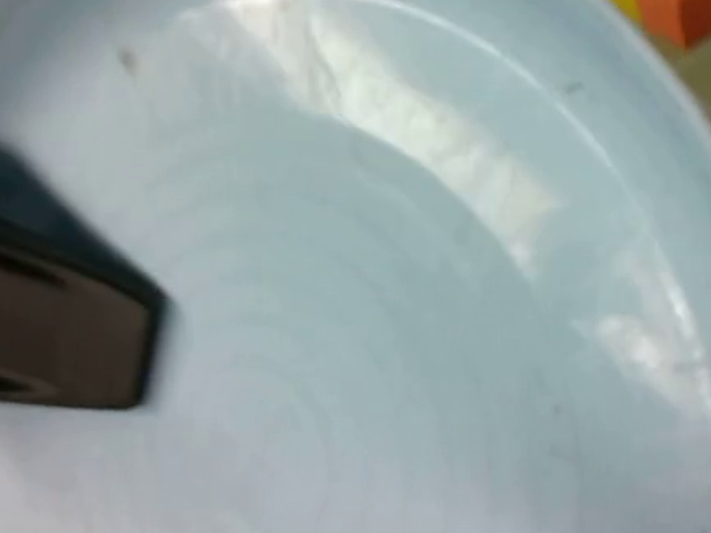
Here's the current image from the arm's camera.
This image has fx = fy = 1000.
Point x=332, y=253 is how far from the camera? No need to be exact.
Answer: 17 cm.
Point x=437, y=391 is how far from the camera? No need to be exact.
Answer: 16 cm.
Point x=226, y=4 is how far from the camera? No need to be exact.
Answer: 17 cm.
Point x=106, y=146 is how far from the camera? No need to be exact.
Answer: 19 cm.
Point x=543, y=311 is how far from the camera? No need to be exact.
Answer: 15 cm.
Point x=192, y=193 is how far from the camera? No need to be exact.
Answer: 19 cm.
